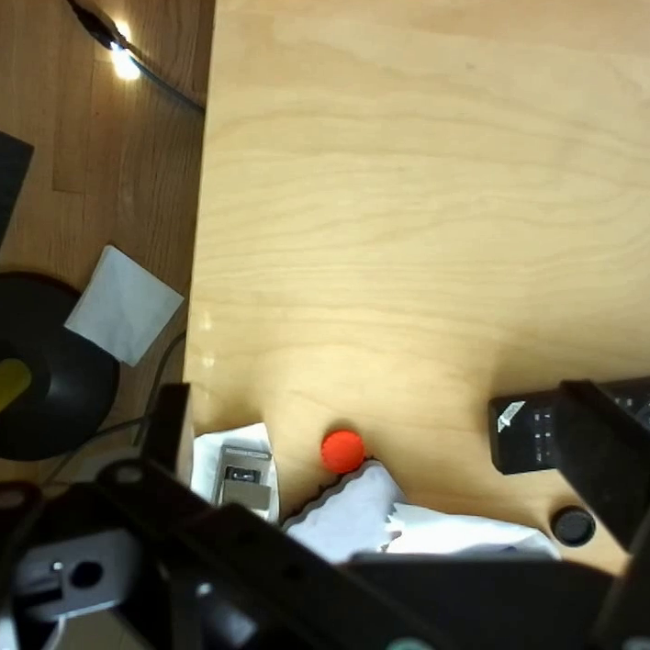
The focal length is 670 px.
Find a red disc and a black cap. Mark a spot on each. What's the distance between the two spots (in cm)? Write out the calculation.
Red disc: pixel (342, 450), depth ~ 48.8 cm
Black cap: pixel (574, 526), depth ~ 50.3 cm
Offset across the image ~ 18.5 cm
Depth offset = 50.3 - 48.8 = 1.5 cm
Total distance = sqrt(offset across the image**2 + depth offset**2) = sqrt(18.5**2 + 1.5**2) = 18.6 cm
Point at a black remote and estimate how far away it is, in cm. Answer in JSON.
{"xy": [521, 434], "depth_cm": 46.7}
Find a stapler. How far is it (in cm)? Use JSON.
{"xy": [242, 476], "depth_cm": 48.0}
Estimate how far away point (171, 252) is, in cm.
120.3
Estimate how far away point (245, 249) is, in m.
0.467
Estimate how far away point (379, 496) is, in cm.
48.2
